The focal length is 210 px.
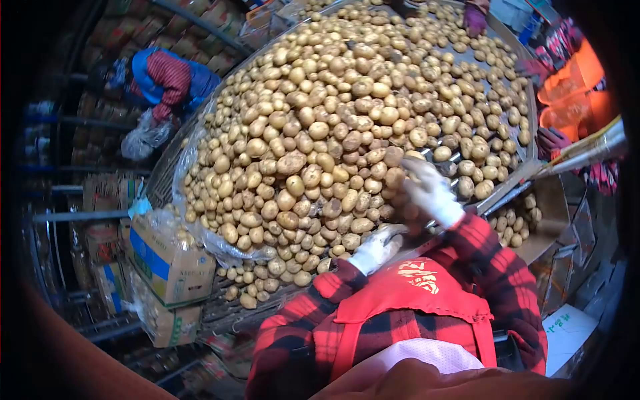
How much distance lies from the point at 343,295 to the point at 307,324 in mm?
98

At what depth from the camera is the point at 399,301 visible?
239 millimetres

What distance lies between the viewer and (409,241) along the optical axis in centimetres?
52.4

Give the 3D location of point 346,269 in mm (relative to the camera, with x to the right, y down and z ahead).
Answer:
(53, 128, 398)

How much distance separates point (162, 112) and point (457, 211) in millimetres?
1209

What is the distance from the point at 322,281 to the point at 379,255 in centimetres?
13.1

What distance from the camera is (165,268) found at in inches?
21.45

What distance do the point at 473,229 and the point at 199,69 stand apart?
1301 mm

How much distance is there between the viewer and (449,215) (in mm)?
330

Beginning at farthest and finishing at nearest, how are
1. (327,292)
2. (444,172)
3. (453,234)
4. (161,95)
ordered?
(161,95) → (444,172) → (327,292) → (453,234)

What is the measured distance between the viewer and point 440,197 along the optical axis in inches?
13.00

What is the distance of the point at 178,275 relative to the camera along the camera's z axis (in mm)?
570

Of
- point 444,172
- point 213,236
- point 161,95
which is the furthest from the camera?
point 161,95

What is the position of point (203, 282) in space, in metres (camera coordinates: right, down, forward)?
(-0.478, 0.312, 0.692)

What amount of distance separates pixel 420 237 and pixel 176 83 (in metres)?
1.148

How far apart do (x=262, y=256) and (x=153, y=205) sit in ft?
3.229

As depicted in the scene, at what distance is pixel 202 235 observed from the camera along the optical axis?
59.3 centimetres

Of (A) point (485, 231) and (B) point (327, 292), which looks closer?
(A) point (485, 231)

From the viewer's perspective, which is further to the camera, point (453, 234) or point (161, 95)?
point (161, 95)

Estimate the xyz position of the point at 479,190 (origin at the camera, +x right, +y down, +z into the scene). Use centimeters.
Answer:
(42.5, -4.2, 42.7)

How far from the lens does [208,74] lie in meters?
0.843

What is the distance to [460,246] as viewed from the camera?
320 millimetres

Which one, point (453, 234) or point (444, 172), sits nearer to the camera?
point (453, 234)
